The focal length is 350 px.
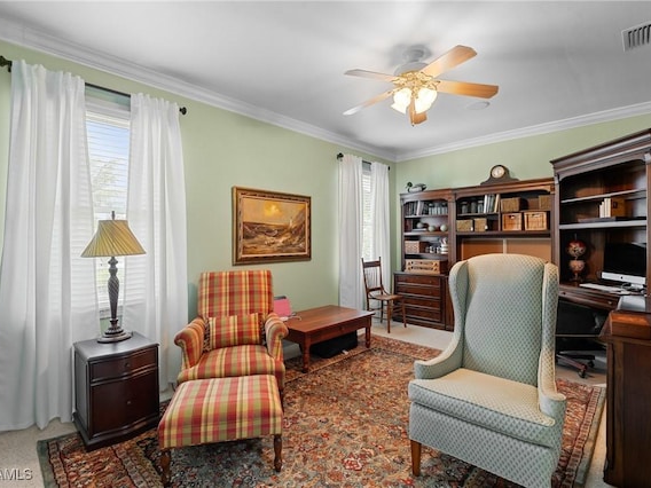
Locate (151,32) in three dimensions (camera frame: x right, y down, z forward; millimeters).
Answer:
(-1176, -1429, 2316)

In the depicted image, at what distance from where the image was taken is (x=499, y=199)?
460cm

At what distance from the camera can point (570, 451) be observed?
2.06 metres

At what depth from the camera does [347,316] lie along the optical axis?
3749mm

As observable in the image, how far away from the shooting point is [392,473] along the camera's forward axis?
1.89 metres

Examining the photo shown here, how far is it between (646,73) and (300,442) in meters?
4.02

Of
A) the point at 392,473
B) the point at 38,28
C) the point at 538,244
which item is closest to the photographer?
the point at 392,473

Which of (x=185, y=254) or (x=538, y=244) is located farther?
(x=538, y=244)

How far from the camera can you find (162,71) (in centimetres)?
285

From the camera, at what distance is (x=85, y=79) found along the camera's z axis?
2551mm

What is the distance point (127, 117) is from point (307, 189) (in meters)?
2.05

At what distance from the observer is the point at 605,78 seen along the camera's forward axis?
3.07 meters

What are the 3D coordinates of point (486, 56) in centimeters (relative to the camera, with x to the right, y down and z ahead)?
(123, -143, 267)

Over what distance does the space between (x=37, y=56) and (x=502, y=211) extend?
16.1 feet

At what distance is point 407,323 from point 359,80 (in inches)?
138

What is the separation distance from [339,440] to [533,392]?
1.17m

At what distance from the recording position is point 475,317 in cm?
215

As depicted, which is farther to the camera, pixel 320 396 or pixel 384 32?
pixel 320 396

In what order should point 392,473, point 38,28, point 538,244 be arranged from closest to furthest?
point 392,473 → point 38,28 → point 538,244

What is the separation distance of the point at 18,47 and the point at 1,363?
2085 millimetres

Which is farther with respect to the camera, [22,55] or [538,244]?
[538,244]

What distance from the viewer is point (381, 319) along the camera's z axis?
5242 mm

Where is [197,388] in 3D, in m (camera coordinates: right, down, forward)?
(-0.75, 0.84, 2.00)
